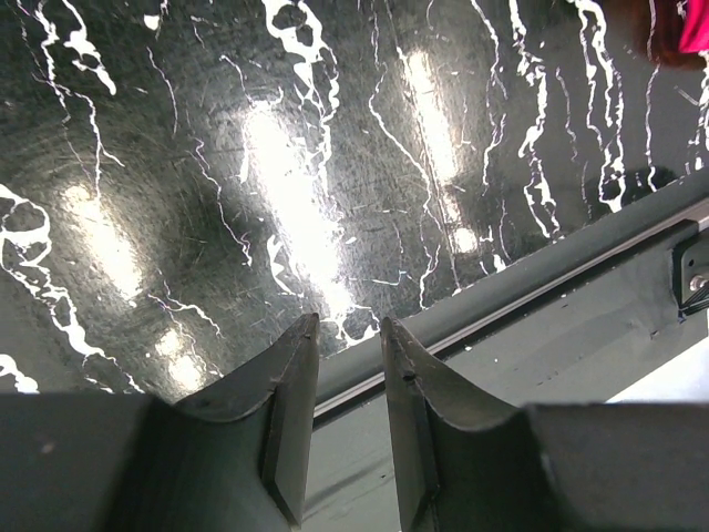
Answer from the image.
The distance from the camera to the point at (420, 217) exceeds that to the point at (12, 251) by 0.067 m.
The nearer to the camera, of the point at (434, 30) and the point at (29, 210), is the point at (29, 210).
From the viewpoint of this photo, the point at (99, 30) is 0.185 m away.
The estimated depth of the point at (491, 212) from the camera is 0.279 m.
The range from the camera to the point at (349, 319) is 0.265 m.
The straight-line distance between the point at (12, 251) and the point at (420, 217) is 0.209 m.
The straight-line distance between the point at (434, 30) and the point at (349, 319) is 0.171 m.
